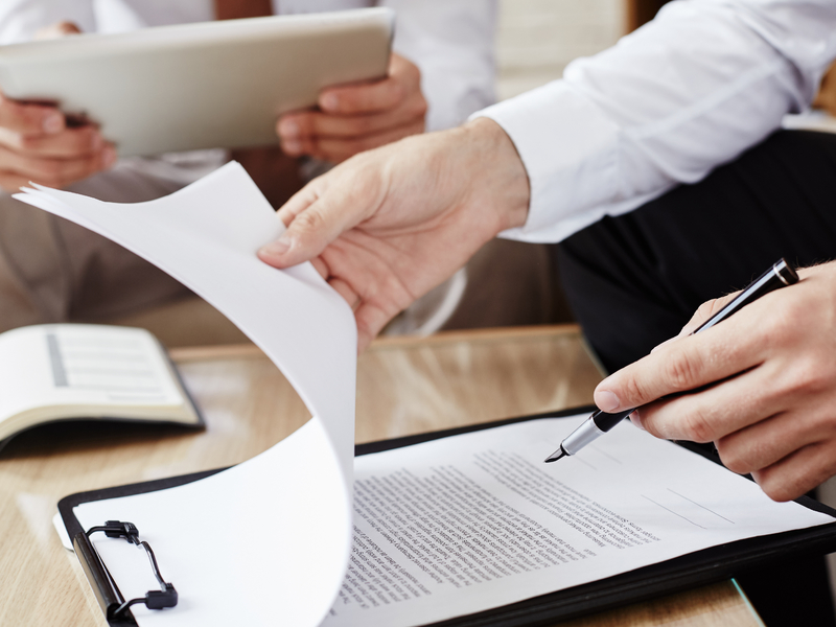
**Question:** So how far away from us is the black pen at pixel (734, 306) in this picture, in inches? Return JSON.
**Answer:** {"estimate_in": 15.4}

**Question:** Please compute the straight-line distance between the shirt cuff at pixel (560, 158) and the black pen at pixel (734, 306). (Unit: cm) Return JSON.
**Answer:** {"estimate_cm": 22.0}

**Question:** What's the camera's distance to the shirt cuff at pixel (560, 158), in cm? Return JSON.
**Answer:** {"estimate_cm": 59.1}

